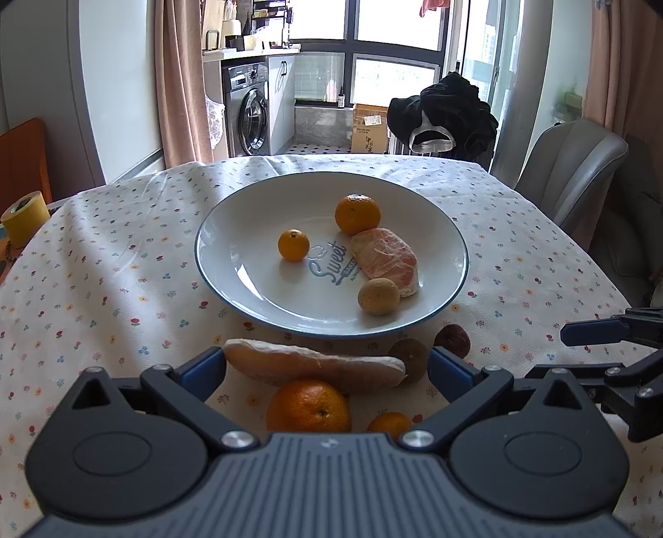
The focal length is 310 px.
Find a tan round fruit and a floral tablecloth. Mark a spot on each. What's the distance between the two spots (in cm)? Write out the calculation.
Tan round fruit: pixel (378, 296), depth ≈ 19.8 cm
Floral tablecloth: pixel (104, 269), depth ≈ 22.1 cm
Offset in the image plane ≈ 23.2 cm
Depth offset = 22.1 - 19.8 = 2.3 cm
Distance = sqrt(offset in the image plane^2 + depth offset^2) = sqrt(23.2^2 + 2.3^2) = 23.3 cm
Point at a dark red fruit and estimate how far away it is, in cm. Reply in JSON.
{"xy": [453, 340], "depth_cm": 17.8}
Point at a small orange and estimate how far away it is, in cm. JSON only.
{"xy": [390, 424], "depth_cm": 13.8}
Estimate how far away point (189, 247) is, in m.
0.267
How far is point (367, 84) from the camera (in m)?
2.354
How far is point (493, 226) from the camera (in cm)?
32.0
